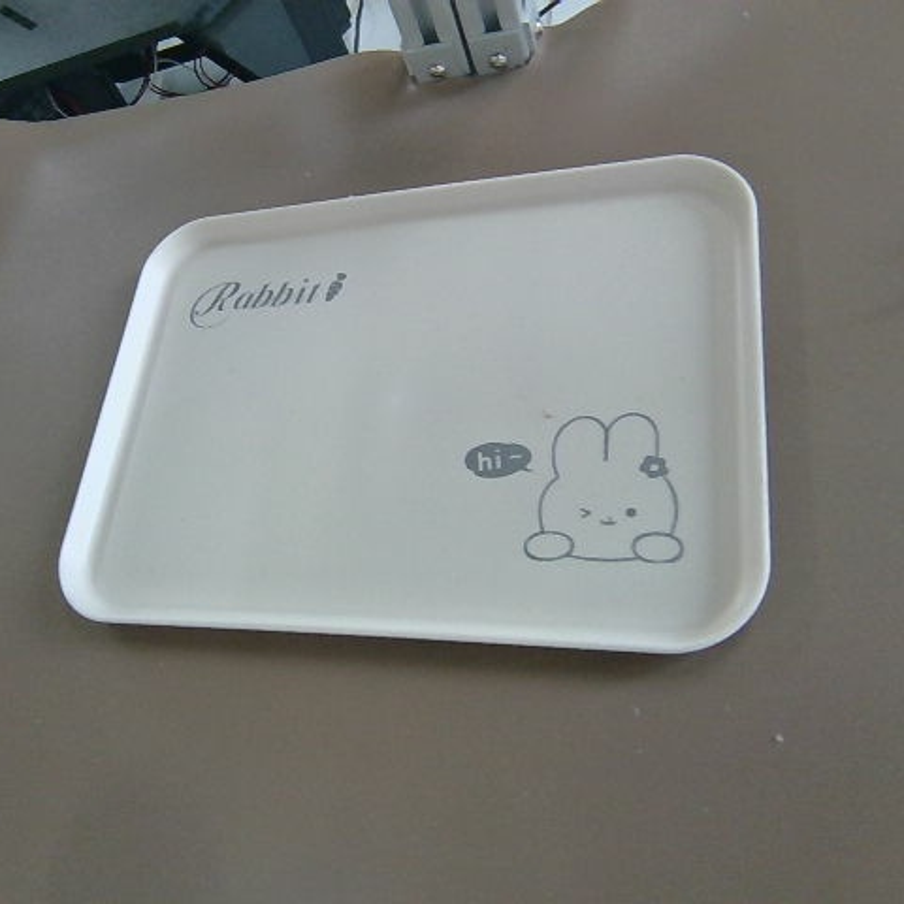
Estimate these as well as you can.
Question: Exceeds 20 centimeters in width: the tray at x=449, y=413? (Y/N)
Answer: Y.

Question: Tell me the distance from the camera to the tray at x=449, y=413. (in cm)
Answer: About 39 centimeters.

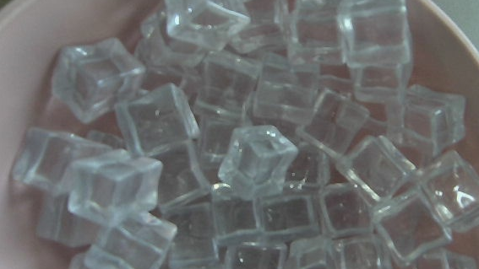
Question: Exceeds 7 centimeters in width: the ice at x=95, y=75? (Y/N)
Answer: N.

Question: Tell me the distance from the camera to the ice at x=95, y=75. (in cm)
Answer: About 15 centimeters.

